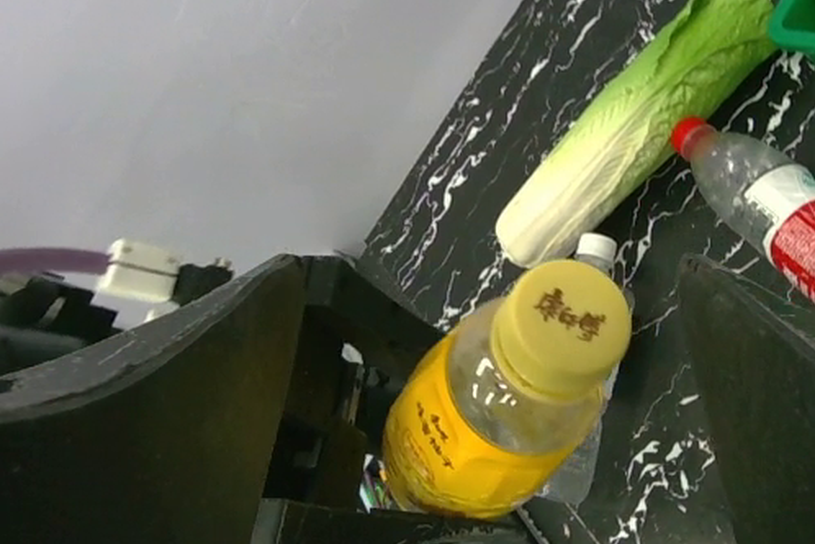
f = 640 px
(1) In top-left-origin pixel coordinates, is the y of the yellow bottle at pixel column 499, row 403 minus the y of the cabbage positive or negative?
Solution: positive
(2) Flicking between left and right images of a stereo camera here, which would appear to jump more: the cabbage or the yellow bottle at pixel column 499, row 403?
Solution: the yellow bottle
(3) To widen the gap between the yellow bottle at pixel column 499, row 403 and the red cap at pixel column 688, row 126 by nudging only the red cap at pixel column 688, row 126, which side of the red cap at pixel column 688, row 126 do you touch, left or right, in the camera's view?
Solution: left
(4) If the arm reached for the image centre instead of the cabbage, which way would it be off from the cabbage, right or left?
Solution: left
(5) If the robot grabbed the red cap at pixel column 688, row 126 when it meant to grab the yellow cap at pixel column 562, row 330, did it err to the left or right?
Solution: right
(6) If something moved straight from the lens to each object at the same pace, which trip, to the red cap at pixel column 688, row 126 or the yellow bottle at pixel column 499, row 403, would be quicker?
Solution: the yellow bottle
